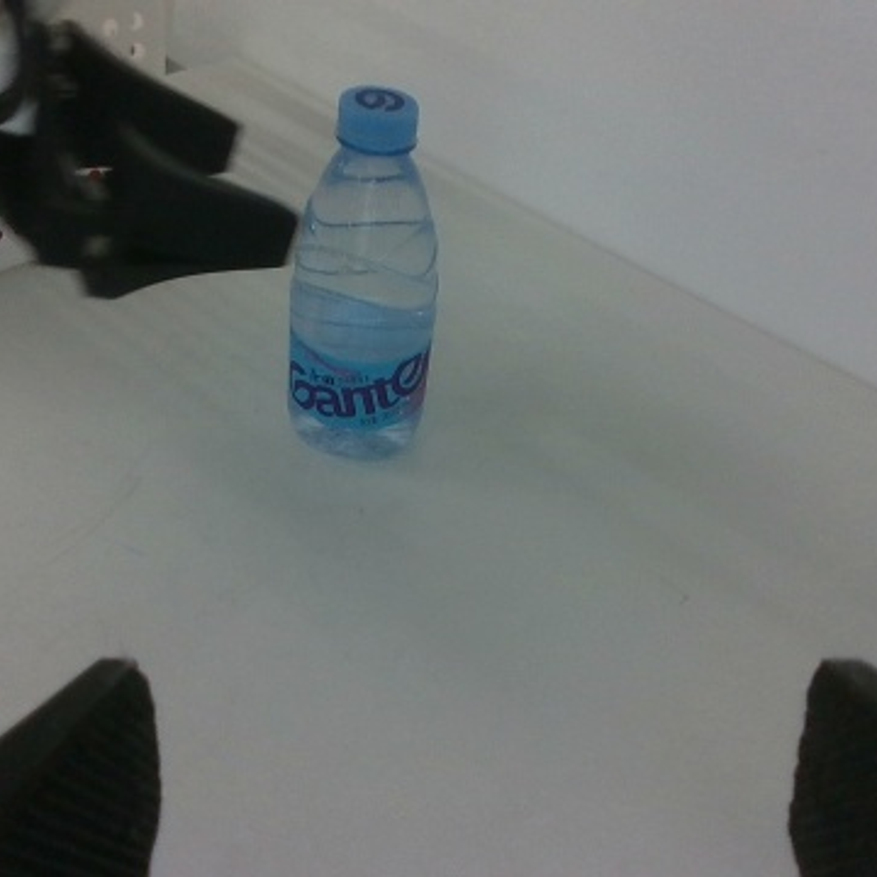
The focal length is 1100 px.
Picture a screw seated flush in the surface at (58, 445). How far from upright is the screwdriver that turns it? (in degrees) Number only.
0

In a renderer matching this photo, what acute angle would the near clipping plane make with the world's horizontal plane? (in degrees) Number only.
49

